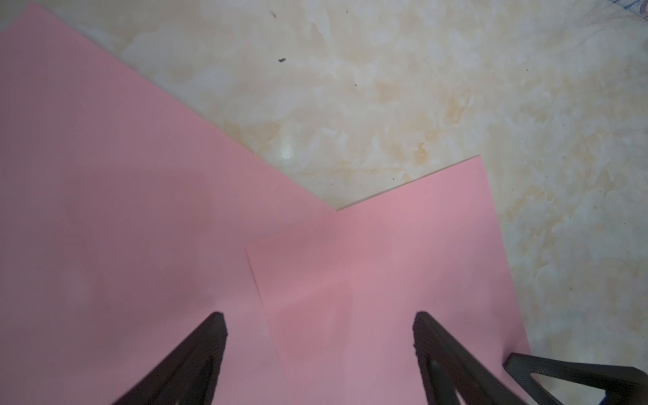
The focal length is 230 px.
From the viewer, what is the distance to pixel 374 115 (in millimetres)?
150

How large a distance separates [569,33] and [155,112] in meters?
0.397

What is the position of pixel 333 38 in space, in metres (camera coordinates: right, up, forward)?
(0.008, 0.094, 0.143)

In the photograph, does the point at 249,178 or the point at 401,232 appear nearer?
the point at 249,178

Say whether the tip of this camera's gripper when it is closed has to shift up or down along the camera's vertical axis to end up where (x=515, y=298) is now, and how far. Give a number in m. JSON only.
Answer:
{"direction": "down", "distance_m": 0.027}

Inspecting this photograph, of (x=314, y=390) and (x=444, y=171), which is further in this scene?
(x=444, y=171)

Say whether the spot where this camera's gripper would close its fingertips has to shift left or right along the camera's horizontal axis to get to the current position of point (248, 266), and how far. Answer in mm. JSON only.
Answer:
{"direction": "left", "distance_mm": 37}

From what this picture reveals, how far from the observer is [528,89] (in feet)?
0.698

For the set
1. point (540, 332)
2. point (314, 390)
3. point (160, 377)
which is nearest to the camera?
point (160, 377)

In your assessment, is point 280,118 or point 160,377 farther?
point 280,118

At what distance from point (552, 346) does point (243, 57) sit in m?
0.324

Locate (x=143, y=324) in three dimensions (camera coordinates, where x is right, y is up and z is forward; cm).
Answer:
(-7.9, -5.3, 10.0)

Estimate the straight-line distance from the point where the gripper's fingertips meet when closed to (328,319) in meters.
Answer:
0.038

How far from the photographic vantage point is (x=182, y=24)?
11.4cm

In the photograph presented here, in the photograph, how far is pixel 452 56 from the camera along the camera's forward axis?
0.589ft

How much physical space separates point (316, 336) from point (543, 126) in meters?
0.271

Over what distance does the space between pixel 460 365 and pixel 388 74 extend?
0.154m

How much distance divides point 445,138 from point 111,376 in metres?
0.227

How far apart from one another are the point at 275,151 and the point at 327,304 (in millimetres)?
86

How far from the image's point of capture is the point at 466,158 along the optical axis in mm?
177

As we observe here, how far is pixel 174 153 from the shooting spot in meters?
0.109

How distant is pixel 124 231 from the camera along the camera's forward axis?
0.100m

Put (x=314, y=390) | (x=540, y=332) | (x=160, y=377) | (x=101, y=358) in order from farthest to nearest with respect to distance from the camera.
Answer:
(x=540, y=332)
(x=314, y=390)
(x=101, y=358)
(x=160, y=377)

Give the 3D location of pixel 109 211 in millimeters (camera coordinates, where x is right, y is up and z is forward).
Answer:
(-92, -6, 99)

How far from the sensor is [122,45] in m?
0.104

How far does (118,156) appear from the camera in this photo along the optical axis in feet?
0.331

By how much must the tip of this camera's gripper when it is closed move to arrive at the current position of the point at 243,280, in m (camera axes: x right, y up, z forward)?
(-0.040, 0.011, 0.020)
